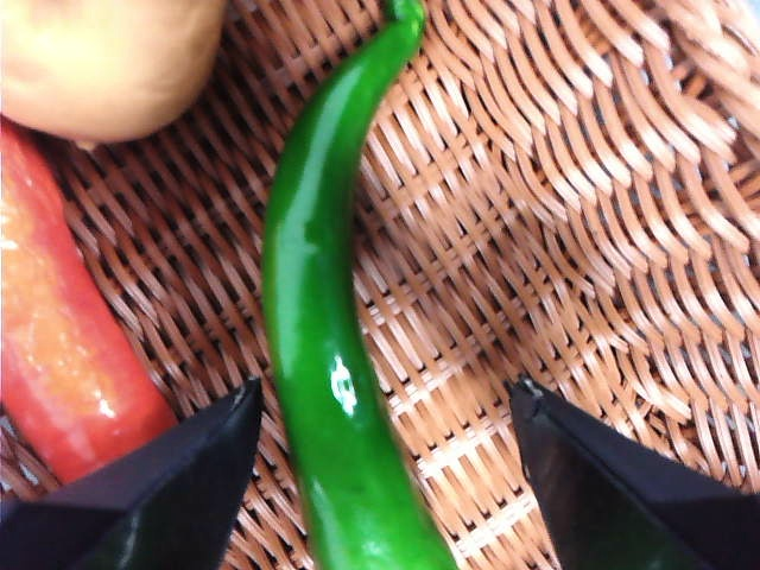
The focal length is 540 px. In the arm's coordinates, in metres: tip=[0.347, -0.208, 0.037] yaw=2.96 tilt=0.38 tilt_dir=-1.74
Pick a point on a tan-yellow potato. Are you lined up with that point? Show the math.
Tan-yellow potato: pixel (108, 61)
Where the gripper would land: (388, 394)
Gap right in the picture ≈ -0.051 m
Gap up in the picture ≈ 0.067 m
Picture right, in the arm's axes = (cos(yaw), sin(yaw)) = (cos(2.96), sin(2.96)) = (-0.984, 0.181)
Picture up, in the arm's axes = (-sin(yaw), cos(yaw)) = (-0.181, -0.984)
Move = gap right × picture right + gap up × picture up = -0.051 × (-0.984, 0.181) + 0.067 × (-0.181, -0.984) = (0.038, -0.075) m
New position = tip + move = (0.347, -0.208) + (0.038, -0.075) = (0.385, -0.283) m
Distance to move = √(0.038² + (-0.075)²) = 0.084 m
Lined up (within 0.02 m)? 0.084 ≥ 0.02, so no
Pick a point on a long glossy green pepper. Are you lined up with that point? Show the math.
Long glossy green pepper: pixel (318, 344)
Where the gripper would land: (388, 394)
Gap right in the picture ≈ -0.016 m
Gap up in the picture ≈ 0.013 m
Picture right, in the arm's axes = (cos(yaw), sin(yaw)) = (cos(2.96), sin(2.96)) = (-0.984, 0.181)
Picture up, in the arm's axes = (-sin(yaw), cos(yaw)) = (-0.181, -0.984)
Move = gap right × picture right + gap up × picture up = -0.016 × (-0.984, 0.181) + 0.013 × (-0.181, -0.984) = (0.013, -0.016) m
New position = tip + move = (0.347, -0.208) + (0.013, -0.016) = (0.360, -0.224) m
Distance to move = √(0.013² + (-0.016)²) = 0.021 m
Lined up (within 0.02 m)? 0.021 ≥ 0.02, so no
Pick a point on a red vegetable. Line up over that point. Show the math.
Red vegetable: pixel (59, 344)
Where the gripper would land: (388, 394)
Gap right in the picture ≈ -0.071 m
Gap up in the picture ≈ 0.013 m
Picture right, in the arm's axes = (cos(yaw), sin(yaw)) = (cos(2.96), sin(2.96)) = (-0.984, 0.181)
Picture up, in the arm's axes = (-sin(yaw), cos(yaw)) = (-0.181, -0.984)
Move = gap right × picture right + gap up × picture up = -0.071 × (-0.984, 0.181) + 0.013 × (-0.181, -0.984) = (0.068, -0.026) m
New position = tip + move = (0.347, -0.208) + (0.068, -0.026) = (0.415, -0.234) m
Distance to move = √(0.068² + (-0.026)²) = 0.073 m
Already lined up (within 0.02 m)? 0.073 ≥ 0.02, so no
